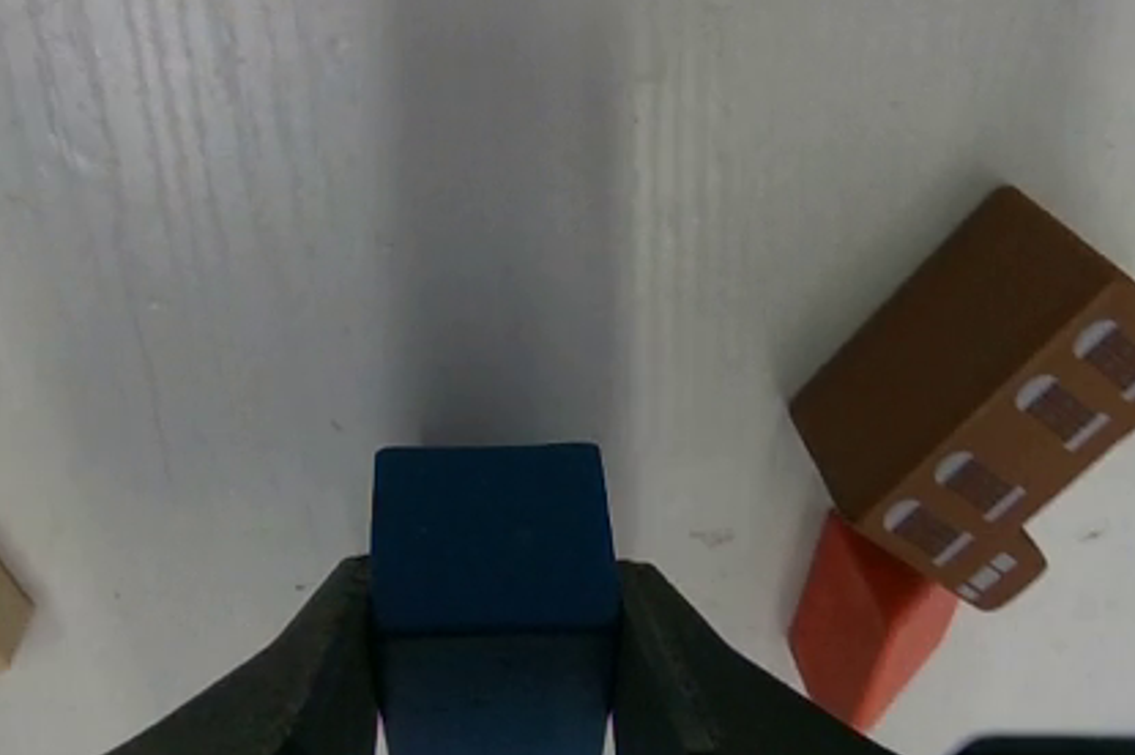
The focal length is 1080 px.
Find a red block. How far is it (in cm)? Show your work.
Pixel: (871, 619)
Opposite edges: (804, 593), (917, 670)
Size in the image = √((917 − 804)² + (670 − 593)²) = 137 px
True size ≈ 2.1 cm
Distance from the camera = focal length × true size ÷ size in the image = 1080 × 2.1 ÷ 137 = 16.6 cm
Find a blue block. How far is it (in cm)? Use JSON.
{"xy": [496, 584], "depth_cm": 12.5}
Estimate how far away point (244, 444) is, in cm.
15.7
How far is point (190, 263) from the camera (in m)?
0.14
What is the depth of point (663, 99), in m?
0.13
